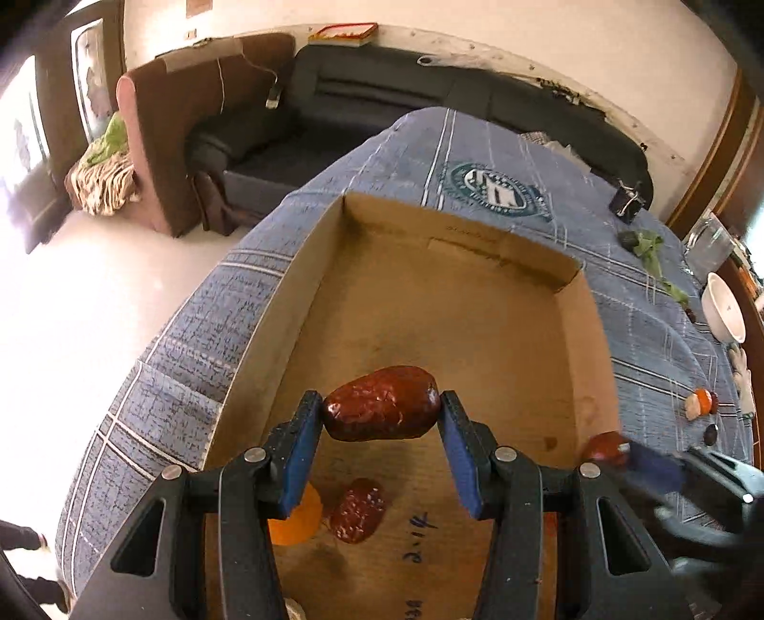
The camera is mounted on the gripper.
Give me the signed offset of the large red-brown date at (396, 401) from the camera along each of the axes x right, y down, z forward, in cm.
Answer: (0.6, 2.9, 10.5)
